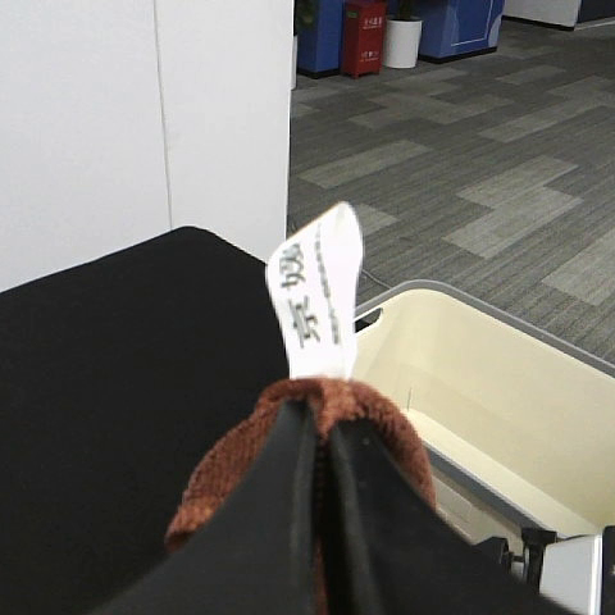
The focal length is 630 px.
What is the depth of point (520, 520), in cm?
52.6
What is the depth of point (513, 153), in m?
4.043
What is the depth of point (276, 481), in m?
0.087
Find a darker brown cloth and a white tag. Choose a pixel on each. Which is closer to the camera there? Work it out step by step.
Darker brown cloth: at (336, 400), depth ≈ 11.0 cm
White tag: at (313, 269), depth ≈ 13.4 cm
Comparison: 11.0 < 13.4
Answer: darker brown cloth
